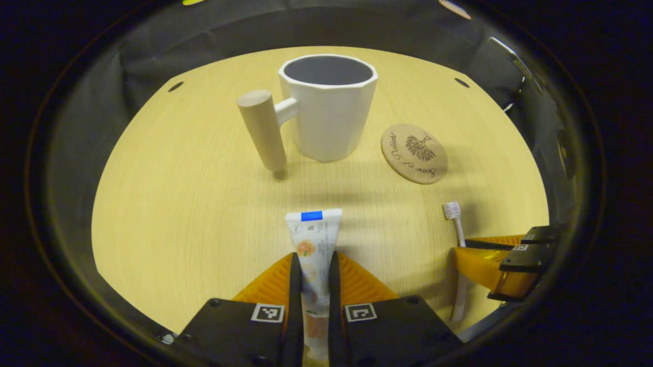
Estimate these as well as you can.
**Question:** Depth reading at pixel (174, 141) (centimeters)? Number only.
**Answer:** 20.9

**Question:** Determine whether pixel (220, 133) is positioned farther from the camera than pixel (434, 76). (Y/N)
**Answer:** N

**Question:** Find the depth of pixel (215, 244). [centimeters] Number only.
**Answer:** 15.0

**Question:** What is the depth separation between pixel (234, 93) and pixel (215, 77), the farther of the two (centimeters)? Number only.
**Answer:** 5.1

